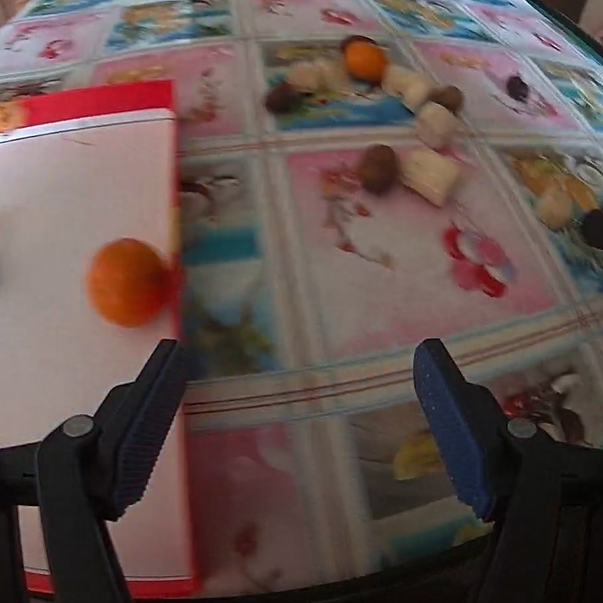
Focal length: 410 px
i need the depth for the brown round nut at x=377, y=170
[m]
0.203 meters.

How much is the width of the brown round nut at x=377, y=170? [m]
0.022 meters.

